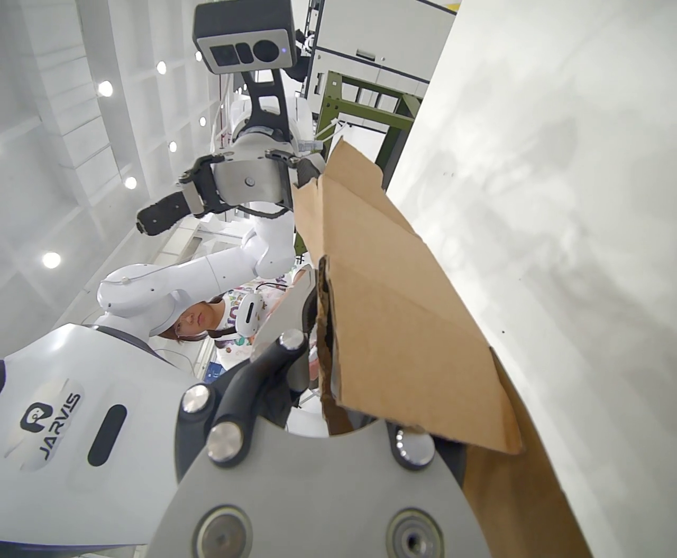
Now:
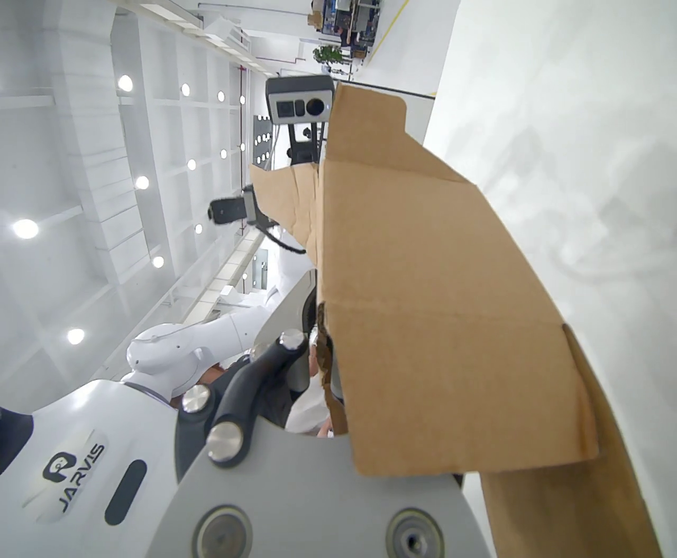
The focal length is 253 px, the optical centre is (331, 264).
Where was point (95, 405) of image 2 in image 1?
[67, 351]
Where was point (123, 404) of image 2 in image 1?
[97, 350]
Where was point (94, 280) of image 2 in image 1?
[63, 201]
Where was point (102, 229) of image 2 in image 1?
[65, 144]
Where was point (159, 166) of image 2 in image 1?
[124, 69]
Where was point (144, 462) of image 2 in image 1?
[123, 406]
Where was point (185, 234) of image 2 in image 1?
[158, 152]
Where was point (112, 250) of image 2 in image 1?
[78, 168]
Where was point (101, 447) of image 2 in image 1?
[77, 396]
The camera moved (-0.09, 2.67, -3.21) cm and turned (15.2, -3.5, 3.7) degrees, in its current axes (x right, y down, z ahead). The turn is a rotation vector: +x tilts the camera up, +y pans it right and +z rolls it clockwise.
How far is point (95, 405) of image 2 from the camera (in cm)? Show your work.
Same point in image 1: (67, 351)
Lens distortion: too large to triangulate
Depth ≈ 32.4 cm
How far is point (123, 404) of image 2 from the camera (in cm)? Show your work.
Same point in image 1: (97, 350)
Lens distortion: too large to triangulate
Depth ≈ 33.8 cm
